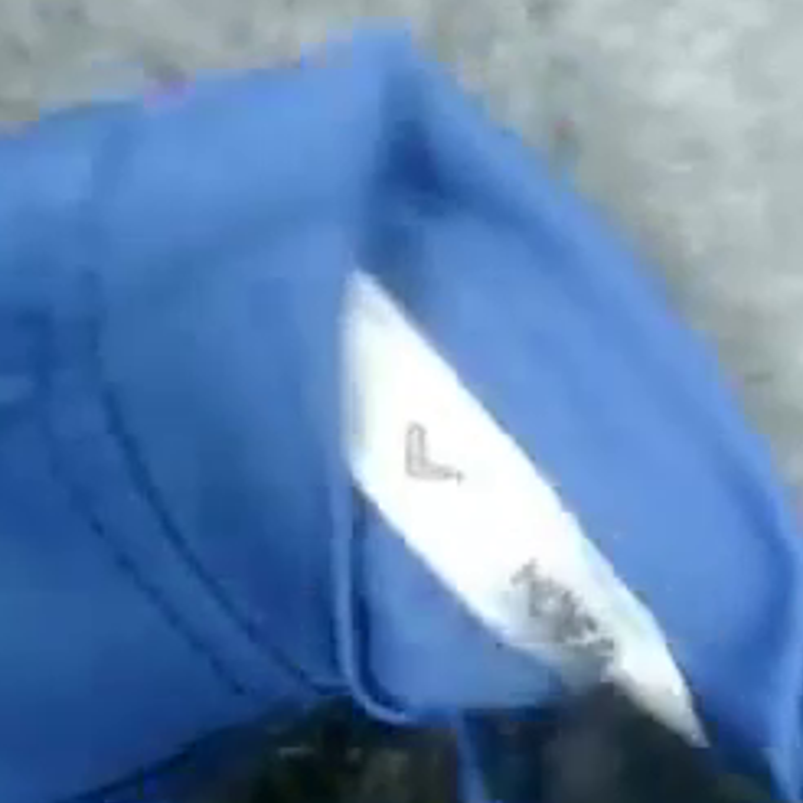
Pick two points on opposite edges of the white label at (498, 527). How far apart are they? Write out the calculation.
Physical span ≈ 1.2 cm
Edge pixels: (438, 580), (550, 484)
Span in pixels = √((550 - 438)² + (580 - 484)²) = 148 px
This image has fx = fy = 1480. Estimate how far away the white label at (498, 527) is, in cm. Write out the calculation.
Depth = focal length × physical span / span in pixels = 1480 × 1.2 / 148 = 12.0 cm
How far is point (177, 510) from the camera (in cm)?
11.3
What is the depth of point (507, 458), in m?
0.11
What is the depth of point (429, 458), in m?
0.11
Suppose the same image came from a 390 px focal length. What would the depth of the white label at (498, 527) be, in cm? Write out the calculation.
Depth = focal length × physical span / span in pixels = 390 × 1.2 / 148 = 3.2 cm
